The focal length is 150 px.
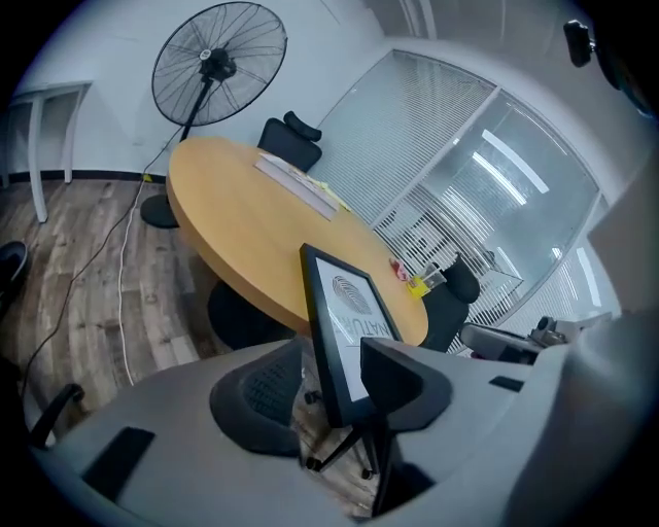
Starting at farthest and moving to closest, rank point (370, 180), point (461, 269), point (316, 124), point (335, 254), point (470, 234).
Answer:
point (316, 124), point (370, 180), point (470, 234), point (461, 269), point (335, 254)

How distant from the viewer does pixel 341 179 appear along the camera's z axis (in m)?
1.18

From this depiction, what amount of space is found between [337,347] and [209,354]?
0.77 metres

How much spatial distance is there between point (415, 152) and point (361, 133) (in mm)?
481

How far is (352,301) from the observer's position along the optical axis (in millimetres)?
204

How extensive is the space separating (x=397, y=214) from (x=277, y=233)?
100.4cm

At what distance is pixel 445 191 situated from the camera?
82.8 cm

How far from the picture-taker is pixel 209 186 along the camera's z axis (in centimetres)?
17.9

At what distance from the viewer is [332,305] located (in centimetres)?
16.9

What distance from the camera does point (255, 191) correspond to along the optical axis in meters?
0.26

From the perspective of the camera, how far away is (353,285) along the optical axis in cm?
23.5

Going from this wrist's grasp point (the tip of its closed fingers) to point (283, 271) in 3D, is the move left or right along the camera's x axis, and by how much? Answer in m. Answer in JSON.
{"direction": "left", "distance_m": 0.060}

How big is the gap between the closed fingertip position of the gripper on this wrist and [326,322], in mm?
30

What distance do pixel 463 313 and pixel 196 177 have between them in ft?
4.00

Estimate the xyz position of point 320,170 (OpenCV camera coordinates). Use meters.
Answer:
(-0.085, -0.830, 1.269)

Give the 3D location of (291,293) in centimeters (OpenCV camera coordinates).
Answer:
(-3.9, 3.2, 15.5)

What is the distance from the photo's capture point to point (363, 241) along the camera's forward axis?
54.1 centimetres

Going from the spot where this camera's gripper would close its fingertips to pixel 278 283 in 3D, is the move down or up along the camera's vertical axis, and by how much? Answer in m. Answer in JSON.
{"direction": "up", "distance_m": 0.032}

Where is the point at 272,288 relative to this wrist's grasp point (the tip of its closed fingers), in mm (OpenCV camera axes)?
(-63, -29, 32)

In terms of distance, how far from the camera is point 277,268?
0.17 meters

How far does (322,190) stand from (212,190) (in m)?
0.40

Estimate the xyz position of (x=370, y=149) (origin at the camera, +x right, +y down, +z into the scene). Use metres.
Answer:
(0.309, -0.880, 1.030)

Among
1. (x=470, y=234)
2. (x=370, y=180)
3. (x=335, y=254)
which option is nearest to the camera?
(x=335, y=254)

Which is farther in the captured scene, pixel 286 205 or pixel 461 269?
pixel 461 269

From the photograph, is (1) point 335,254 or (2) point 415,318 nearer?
(1) point 335,254

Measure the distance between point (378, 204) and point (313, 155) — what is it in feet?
2.35

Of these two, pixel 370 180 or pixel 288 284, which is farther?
pixel 370 180
